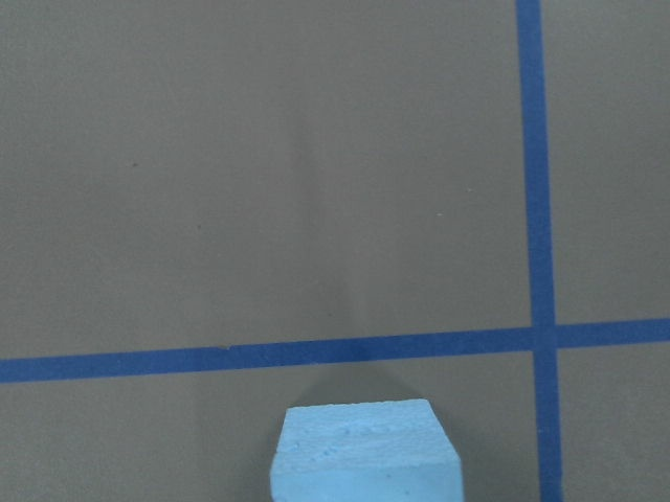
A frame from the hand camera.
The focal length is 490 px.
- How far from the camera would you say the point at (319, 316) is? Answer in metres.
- 0.202 meters.
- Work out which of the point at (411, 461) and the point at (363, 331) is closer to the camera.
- The point at (411, 461).
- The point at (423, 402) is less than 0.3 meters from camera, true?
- Yep.
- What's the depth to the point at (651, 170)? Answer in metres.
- 0.200 meters.
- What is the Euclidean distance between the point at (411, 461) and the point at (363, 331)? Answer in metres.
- 0.065 meters.
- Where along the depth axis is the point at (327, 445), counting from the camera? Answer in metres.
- 0.163 meters.
